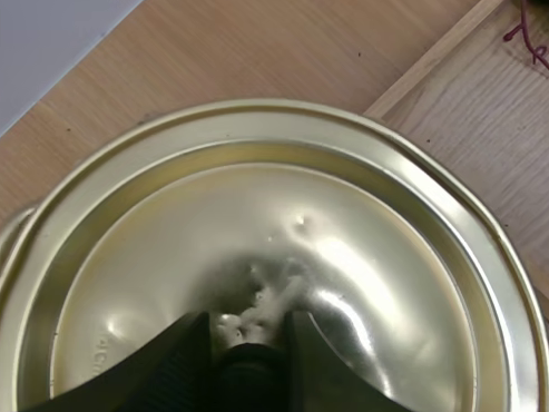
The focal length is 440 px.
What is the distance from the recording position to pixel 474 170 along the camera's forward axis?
218 mm

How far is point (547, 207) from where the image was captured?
211 mm

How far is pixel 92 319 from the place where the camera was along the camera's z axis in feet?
0.47

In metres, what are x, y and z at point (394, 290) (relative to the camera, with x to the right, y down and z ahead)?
(0.038, 0.027, 0.135)

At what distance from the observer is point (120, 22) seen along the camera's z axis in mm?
263

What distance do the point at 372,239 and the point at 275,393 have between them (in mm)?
55

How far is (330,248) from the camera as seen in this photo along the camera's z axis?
5.40 inches

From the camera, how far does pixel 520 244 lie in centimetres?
21.0

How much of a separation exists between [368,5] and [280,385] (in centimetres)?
21.7

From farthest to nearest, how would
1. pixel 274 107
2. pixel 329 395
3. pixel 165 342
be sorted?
pixel 274 107 → pixel 165 342 → pixel 329 395

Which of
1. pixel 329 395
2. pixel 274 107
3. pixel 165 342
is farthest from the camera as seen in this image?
pixel 274 107

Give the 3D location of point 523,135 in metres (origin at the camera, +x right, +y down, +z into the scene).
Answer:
(0.129, -0.037, 0.218)

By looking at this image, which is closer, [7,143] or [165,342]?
[165,342]

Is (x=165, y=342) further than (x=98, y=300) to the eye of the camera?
No

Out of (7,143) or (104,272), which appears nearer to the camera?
(104,272)

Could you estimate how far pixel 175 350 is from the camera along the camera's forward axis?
0.10 metres

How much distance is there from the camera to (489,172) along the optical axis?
0.22 m

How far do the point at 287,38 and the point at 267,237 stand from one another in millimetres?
153

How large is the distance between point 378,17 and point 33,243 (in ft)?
0.69

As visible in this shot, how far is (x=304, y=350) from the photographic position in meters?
0.10

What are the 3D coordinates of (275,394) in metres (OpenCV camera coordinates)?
(0.000, 0.049, 0.111)

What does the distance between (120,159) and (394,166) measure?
8.5cm

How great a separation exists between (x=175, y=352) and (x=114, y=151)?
69 millimetres
